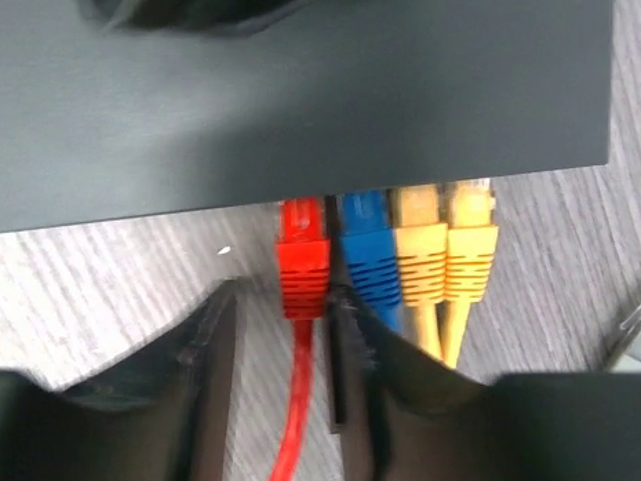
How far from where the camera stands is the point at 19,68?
112 mm

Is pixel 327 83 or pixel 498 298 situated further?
pixel 498 298

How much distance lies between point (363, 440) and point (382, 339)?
24mm

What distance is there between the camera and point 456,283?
142 mm

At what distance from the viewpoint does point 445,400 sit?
4.0cm

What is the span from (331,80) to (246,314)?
7.4cm

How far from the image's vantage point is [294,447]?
158mm

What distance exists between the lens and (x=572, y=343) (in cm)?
16.7

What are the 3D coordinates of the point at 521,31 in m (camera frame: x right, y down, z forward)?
(0.043, -0.045, 0.116)

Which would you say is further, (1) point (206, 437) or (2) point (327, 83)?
(2) point (327, 83)

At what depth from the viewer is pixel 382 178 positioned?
0.407 feet

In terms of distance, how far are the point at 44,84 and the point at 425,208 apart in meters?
0.092

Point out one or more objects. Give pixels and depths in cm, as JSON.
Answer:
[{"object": "red plug", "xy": [303, 262], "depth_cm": 13.8}, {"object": "blue plug", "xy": [367, 259], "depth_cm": 13.8}]

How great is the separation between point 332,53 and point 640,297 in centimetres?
11.9

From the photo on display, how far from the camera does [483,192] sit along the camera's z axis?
0.446 ft

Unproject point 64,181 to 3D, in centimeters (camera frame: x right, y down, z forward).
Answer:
(-5.9, -1.4, 12.0)

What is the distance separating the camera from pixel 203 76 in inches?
4.52
